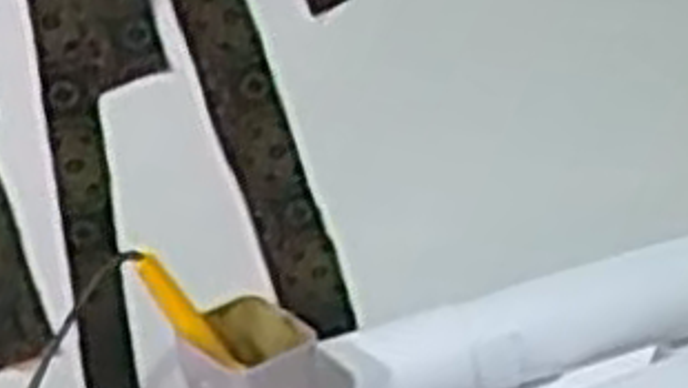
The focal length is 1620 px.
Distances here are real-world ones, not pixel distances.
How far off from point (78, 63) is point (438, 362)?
28.2 cm

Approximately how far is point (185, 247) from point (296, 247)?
0.071 metres

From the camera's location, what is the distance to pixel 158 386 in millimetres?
1046

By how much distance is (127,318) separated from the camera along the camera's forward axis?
1009 mm

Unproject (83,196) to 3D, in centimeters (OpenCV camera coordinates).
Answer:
(-15.8, 0.2, 98.6)

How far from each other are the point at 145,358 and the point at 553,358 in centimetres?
26.0

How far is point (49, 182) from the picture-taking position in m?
0.983

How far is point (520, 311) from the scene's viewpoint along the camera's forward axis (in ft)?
3.315

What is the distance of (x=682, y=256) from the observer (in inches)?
40.13

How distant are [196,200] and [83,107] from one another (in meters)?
0.092

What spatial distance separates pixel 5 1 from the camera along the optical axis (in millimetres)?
928

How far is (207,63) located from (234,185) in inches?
3.14

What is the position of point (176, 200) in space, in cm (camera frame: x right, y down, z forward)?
(-10.3, 0.4, 100.0)

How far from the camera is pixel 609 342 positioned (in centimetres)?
101.7

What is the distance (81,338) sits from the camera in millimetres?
1017

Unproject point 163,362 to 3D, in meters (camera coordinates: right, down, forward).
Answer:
(-0.116, 0.108, 1.041)

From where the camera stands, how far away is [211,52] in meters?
0.969

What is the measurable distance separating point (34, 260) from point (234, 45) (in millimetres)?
181
